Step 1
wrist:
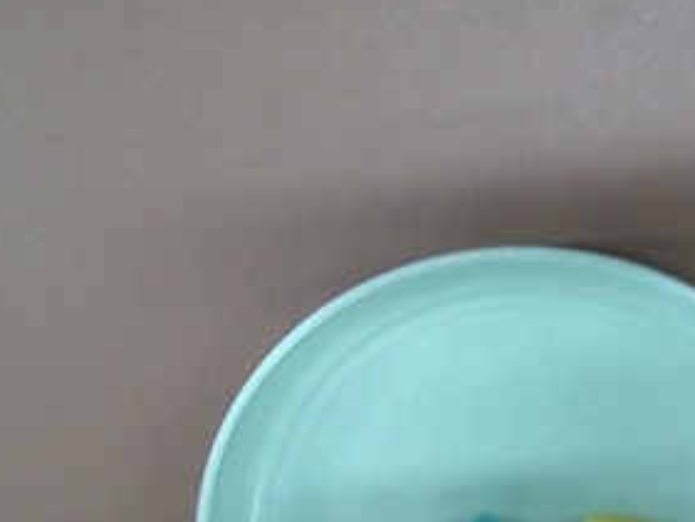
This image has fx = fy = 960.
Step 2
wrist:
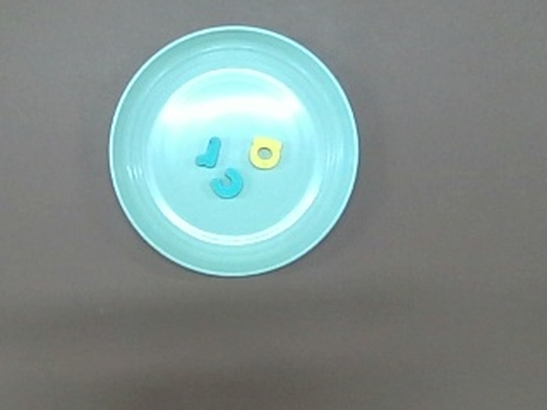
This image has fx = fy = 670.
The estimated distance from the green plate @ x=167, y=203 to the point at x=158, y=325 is 4 inches.
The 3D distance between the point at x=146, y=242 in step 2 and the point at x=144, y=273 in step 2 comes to 1 inch.
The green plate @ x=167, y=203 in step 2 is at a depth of 21 inches.
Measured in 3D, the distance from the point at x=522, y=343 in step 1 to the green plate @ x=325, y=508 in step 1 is 3 inches.
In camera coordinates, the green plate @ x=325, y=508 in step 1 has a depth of 12 inches.
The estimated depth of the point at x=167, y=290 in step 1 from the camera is 12 inches.
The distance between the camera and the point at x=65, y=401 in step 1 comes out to 13 inches.
